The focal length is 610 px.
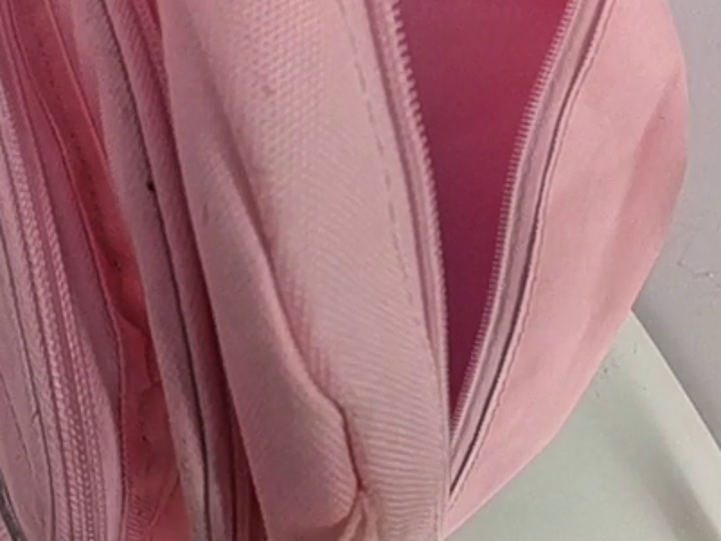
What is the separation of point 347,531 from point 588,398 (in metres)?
0.603

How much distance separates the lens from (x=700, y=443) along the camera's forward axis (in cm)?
67.6

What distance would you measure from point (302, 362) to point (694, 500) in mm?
717

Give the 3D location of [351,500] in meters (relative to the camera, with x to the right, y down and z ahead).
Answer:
(-0.001, 0.033, 0.083)

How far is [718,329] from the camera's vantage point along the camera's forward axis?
2.313 ft

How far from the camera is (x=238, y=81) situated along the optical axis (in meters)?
0.067

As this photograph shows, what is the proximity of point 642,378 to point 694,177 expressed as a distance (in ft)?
0.858

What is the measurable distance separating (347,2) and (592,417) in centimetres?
62.5

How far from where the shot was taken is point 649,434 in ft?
2.098

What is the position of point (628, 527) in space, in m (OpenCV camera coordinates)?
(0.275, 0.259, 0.546)

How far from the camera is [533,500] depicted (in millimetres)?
514

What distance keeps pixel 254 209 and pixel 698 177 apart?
0.766 metres

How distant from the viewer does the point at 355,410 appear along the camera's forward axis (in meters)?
0.080

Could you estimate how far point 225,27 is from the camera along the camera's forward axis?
0.065 metres

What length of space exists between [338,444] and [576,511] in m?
0.534

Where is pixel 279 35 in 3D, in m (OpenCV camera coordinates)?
(-0.009, -0.027, 0.066)

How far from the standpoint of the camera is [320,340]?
0.077 m

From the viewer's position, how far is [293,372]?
76 millimetres
